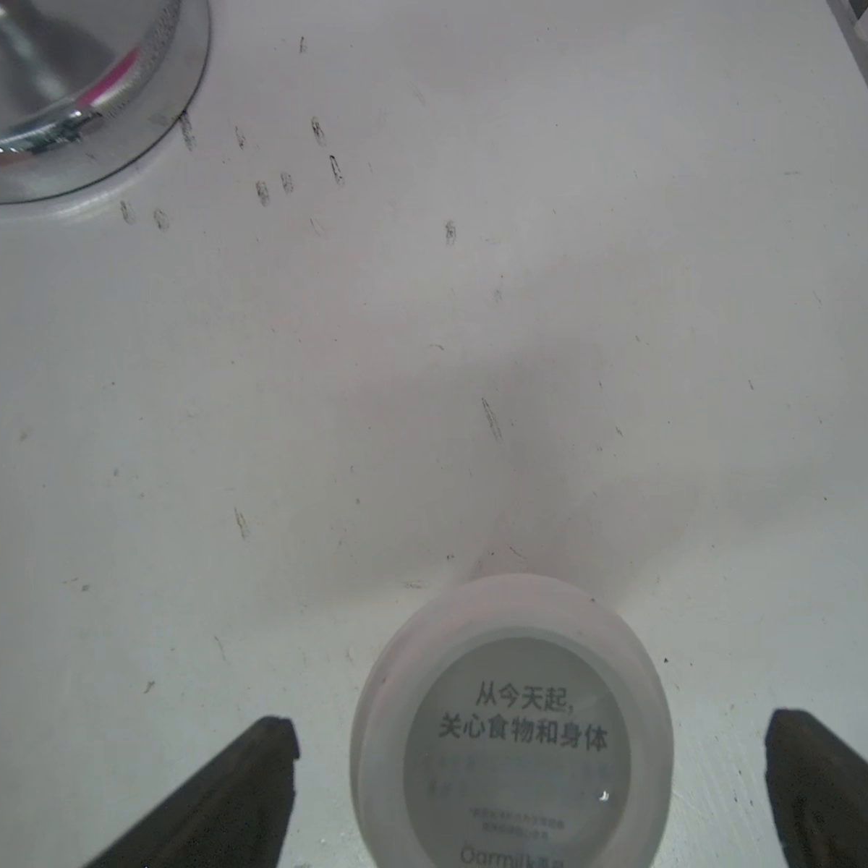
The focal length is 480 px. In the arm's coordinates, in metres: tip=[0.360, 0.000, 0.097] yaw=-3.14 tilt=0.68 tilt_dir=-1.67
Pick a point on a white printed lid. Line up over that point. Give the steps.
White printed lid: pixel (510, 751)
Where the gripper would land: (510, 710)
Gap right in the picture ≈ 0.000 m
Gap up in the picture ≈ -0.009 m
Picture right, in the arm's axes = (cos(yaw), sin(yaw)) = (cos(-3.14), sin(-3.14)) = (-1.000, -0.002)
Picture up, in the arm's axes = (-sin(yaw), cos(yaw)) = (0.002, -1.000)
Move = gap right × picture right + gap up × picture up = 0.000 × (-1.000, -0.002) + (-0.009) × (0.002, -1.000) = (0.000, 0.009) m
Target = tip + move = (0.360, 0.000) + (0.000, 0.009) = (0.360, 0.009) m
Distance to move = √(0.000² + 0.009²) = 0.009 m
Already lined up (within 0.02 m)? 0.009 < 0.02, so yes
